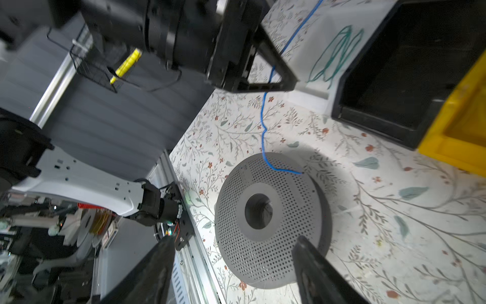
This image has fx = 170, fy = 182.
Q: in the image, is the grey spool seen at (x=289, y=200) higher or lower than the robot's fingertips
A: higher
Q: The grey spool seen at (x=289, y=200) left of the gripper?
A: no
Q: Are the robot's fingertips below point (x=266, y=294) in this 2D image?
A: no
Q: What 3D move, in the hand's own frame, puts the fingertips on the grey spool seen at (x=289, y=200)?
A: 3.4 inches to the right, 3.9 inches down, 5.4 inches forward
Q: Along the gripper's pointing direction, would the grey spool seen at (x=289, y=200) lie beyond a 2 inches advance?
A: yes
